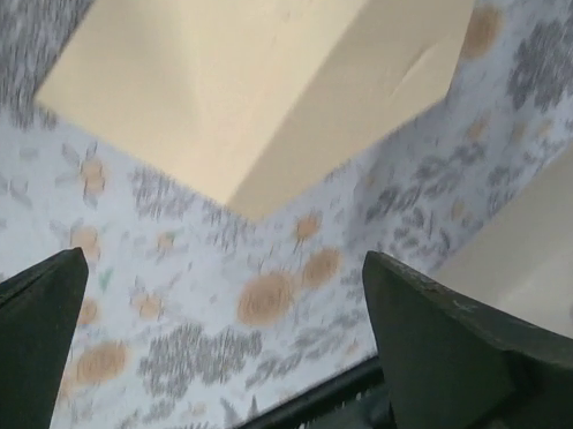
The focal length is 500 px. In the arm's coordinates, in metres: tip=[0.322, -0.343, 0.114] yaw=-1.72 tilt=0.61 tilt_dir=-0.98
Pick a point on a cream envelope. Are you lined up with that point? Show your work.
Cream envelope: pixel (265, 42)
Where the gripper would land if it went straight down: (124, 151)
Offset right in the image ≈ 0.071 m
Offset up in the image ≈ 0.044 m
Image right, in the arm's axes = (cos(yaw), sin(yaw)) = (cos(-1.72), sin(-1.72)) = (-0.149, -0.989)
Image up, in the arm's axes = (-sin(yaw), cos(yaw)) = (0.989, -0.149)
Move = offset right · image right + offset up · image up = 0.071 · (-0.149, -0.989) + 0.044 · (0.989, -0.149) = (0.033, -0.077) m
Target = tip + move = (0.322, -0.343) + (0.033, -0.077) = (0.355, -0.420) m
Length of the move = √(0.033² + (-0.077)²) = 0.084 m
Lined up (within 0.02 m)? 0.084 ≥ 0.02, so no
